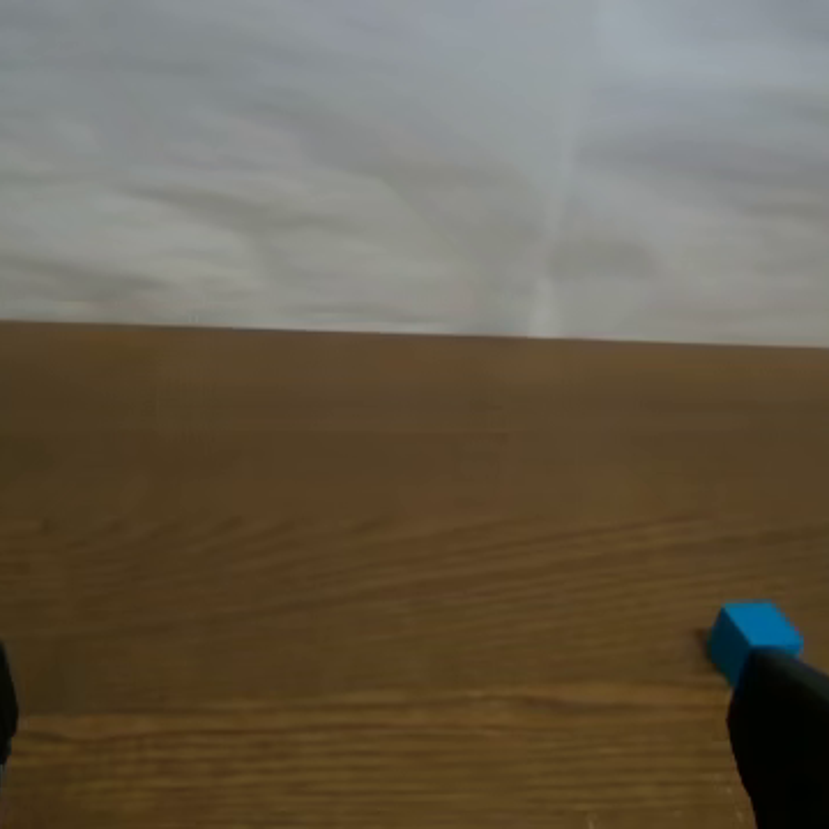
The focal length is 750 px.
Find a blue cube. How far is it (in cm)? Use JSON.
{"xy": [751, 625], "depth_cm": 33.5}
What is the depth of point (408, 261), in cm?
62.8
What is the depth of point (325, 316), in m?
0.645
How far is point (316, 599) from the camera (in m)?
0.361
